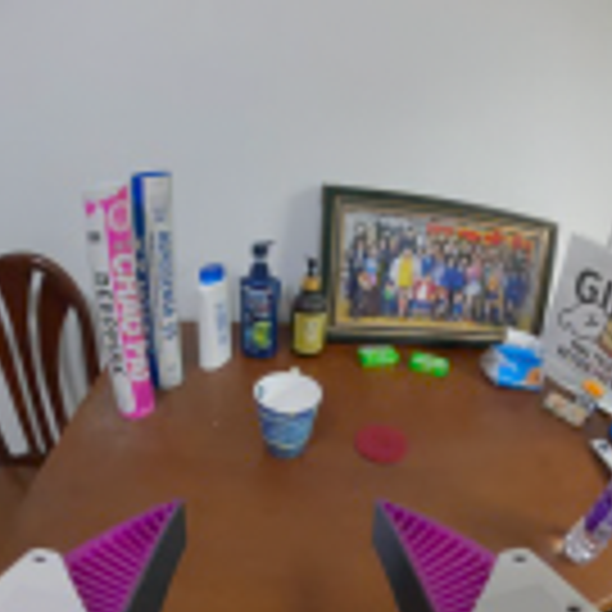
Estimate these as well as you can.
(1) What depth does the camera see point (6, 487) at?
Solution: roughly 90.0cm
(2) Tell me how far into the scene point (378, 88) sits, measured from the camera.
Solution: roughly 76.5cm
(3) Does the camera see point (170, 364) from a shorter distance than point (555, 156)? (yes/no)
Solution: yes
(4) is point (83, 315) closer than 100cm to the camera
(yes/no)
Solution: yes
(5) Estimate how far from the lens point (528, 319) is.
Solution: roughly 92.0cm
(6) Depth of point (568, 333) from the viewer?
Solution: roughly 77.3cm
(7) How distant is point (170, 364) from point (6, 487)?
Solution: roughly 88.2cm
(8) Between point (528, 319) and point (83, 315), what's the distance?
Solution: roughly 108.3cm
